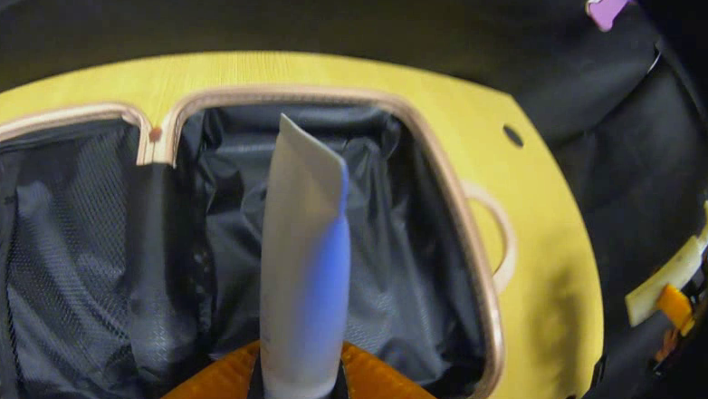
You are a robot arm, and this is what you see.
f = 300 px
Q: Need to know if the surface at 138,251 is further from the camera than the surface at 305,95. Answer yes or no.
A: No
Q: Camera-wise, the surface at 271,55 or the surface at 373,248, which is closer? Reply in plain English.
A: Of the surface at 271,55 and the surface at 373,248, the shallower in depth is the surface at 373,248.
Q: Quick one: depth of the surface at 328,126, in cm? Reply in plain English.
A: The surface at 328,126 lies at roughly 25.9 centimeters from the camera.
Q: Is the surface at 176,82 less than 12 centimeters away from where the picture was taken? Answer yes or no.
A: No
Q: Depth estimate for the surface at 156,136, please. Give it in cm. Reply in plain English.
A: The surface at 156,136 sits 15.9 centimeters from the camera.
